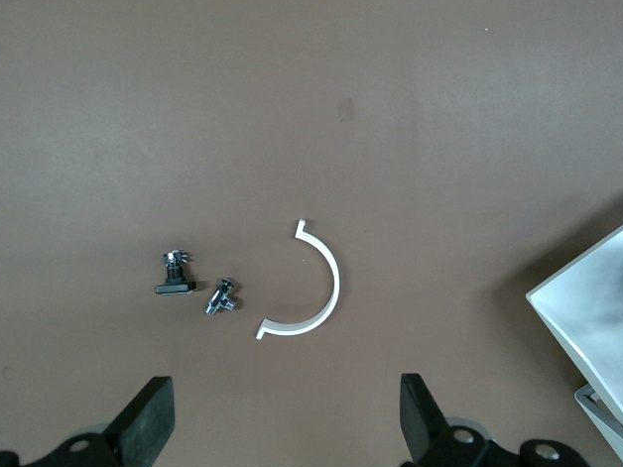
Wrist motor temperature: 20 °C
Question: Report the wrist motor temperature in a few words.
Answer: 20 °C

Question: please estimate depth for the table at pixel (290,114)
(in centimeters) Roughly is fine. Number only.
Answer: 54

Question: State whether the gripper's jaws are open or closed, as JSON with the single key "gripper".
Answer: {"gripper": "open"}

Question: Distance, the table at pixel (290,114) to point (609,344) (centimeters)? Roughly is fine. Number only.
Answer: 58

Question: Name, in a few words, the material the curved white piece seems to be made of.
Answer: Plastic, by the look of it.

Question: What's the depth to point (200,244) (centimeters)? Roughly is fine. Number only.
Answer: 58

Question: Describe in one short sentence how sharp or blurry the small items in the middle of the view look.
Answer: The small items look reasonably sharp and in focus.

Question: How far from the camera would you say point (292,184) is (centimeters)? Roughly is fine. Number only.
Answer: 56

